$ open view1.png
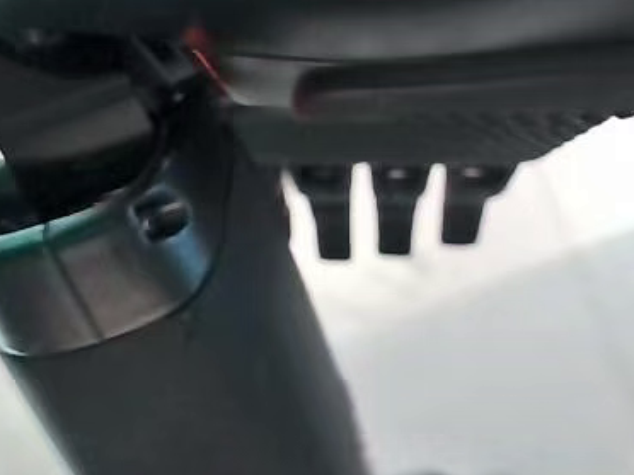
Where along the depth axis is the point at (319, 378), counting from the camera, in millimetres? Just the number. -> 68
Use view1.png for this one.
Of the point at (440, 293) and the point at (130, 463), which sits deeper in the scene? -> point at (440, 293)
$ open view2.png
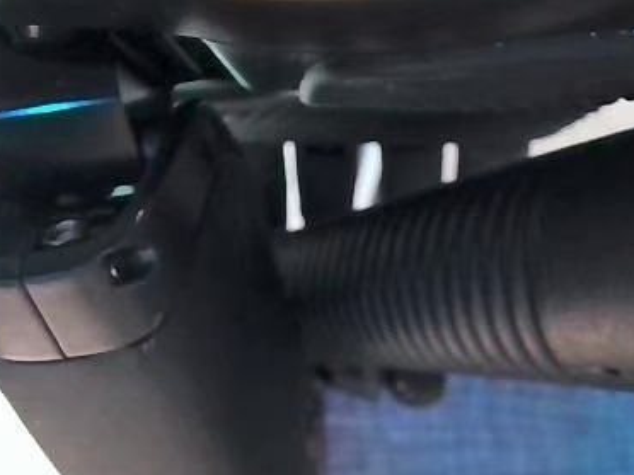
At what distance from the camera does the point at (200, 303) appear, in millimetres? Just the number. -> 67
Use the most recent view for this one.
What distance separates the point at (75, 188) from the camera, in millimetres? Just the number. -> 63
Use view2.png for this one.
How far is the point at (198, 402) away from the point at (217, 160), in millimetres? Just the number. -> 33
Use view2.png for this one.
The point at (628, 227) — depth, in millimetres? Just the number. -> 66
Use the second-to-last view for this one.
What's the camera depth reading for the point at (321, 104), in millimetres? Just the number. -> 62
